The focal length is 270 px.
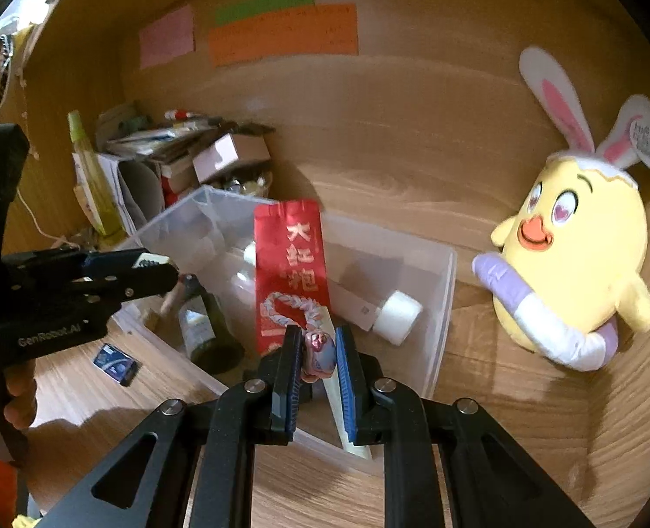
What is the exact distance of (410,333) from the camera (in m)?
0.218

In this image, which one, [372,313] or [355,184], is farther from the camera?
[355,184]

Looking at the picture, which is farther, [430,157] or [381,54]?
[430,157]

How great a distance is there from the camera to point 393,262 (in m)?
0.220

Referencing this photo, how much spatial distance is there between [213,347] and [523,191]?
33.6cm

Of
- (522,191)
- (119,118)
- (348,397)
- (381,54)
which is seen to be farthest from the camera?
(119,118)

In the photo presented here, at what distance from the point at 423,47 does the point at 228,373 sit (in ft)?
1.143

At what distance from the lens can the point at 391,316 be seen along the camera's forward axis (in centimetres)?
19.0

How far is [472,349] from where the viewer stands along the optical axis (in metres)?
0.204

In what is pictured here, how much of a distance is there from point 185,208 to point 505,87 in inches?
13.81

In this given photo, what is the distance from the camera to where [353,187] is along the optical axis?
32.7 centimetres

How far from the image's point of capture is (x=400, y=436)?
2.08 inches

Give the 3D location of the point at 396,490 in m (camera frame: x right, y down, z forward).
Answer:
(0.015, 0.046, 0.039)

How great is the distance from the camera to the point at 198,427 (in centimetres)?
5.8

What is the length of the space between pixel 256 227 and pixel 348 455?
17.8 centimetres

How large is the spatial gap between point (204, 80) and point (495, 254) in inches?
16.64

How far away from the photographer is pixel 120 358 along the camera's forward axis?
181 mm

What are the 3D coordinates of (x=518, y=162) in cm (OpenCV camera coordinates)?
(20.9, -10.9, 21.8)

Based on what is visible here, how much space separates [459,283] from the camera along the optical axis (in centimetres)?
26.6

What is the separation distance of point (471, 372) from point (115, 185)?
1.441 feet

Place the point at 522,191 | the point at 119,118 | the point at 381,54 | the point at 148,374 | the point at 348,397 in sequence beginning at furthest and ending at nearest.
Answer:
the point at 119,118 → the point at 522,191 → the point at 381,54 → the point at 148,374 → the point at 348,397

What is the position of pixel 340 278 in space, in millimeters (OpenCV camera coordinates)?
(15, 13, 256)
